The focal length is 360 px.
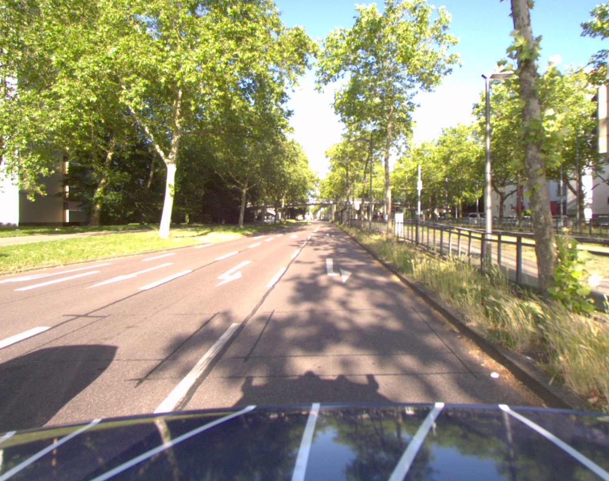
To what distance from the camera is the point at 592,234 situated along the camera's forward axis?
62.6 feet

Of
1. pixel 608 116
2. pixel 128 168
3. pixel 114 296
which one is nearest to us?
pixel 608 116

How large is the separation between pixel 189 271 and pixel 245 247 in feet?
30.9

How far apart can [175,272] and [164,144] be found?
941 inches

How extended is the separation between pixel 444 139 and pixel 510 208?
43.0 meters

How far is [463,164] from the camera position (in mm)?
40201

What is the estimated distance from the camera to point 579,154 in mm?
26364

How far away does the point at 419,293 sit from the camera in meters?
7.11

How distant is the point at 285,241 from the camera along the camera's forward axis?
2573cm

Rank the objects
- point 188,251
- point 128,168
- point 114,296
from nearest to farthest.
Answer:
point 114,296 → point 188,251 → point 128,168

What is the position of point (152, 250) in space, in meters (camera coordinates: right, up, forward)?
(-7.59, -0.46, 18.52)

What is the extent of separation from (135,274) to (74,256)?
16.6 ft

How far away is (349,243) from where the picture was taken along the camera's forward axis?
71.1 feet

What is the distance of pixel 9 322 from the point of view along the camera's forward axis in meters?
6.72

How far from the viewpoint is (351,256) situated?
1484 centimetres

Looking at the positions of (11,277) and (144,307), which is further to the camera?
(11,277)

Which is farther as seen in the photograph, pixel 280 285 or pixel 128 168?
pixel 128 168

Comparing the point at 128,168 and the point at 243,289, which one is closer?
the point at 243,289

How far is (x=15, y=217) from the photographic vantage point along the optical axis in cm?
3565

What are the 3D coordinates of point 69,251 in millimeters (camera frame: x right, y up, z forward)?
(-9960, -411, 15795)

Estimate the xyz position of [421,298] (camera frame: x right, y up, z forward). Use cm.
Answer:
(212, -105, 661)

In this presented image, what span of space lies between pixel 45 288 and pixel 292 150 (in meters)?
35.2

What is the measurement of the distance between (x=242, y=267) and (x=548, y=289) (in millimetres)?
10151
